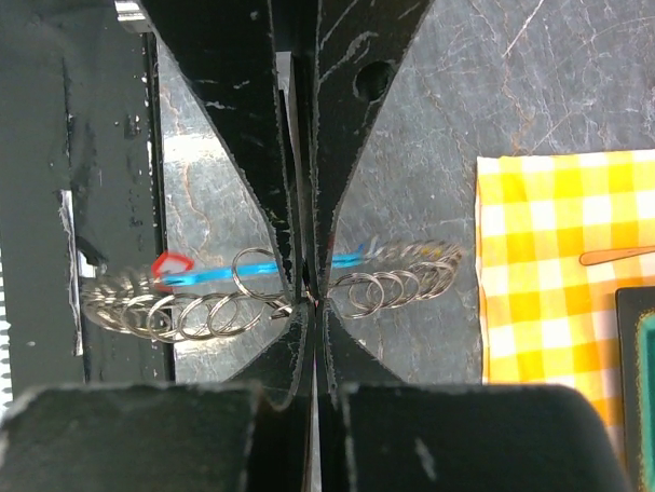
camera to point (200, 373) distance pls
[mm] 329
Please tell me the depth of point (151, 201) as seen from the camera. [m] 0.327
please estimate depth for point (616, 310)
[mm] 371
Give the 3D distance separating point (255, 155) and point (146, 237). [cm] 26.6
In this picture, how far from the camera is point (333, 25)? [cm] 6.8
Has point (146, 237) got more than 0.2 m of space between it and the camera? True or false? True
